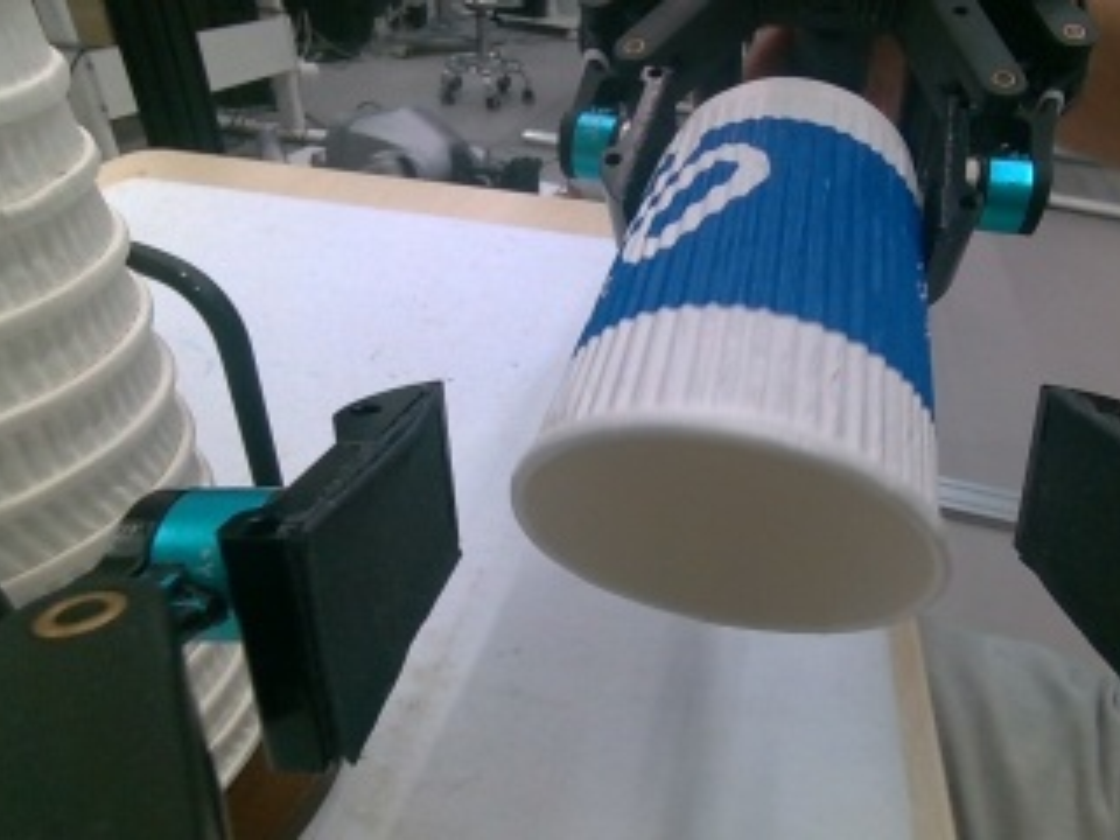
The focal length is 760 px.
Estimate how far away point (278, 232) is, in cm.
47.8
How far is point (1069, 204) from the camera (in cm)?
271.8
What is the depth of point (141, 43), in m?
1.151
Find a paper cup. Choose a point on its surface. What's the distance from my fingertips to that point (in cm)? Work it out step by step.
Where the fingertips would meet: at (733, 469), depth ≈ 11.4 cm
Paper cup: at (726, 470), depth ≈ 9.8 cm
Ahead = object depth - fingertip depth = 9.8 - 11.4 = -1.6 cm
Right of the fingertips ≈ -0.2 cm
Down from the fingertips ≈ -0.1 cm
Distance = √(ahead² + right² + down²) = √((-1.6)² + (-0.2)² + (-0.1)²) = 1.6 cm
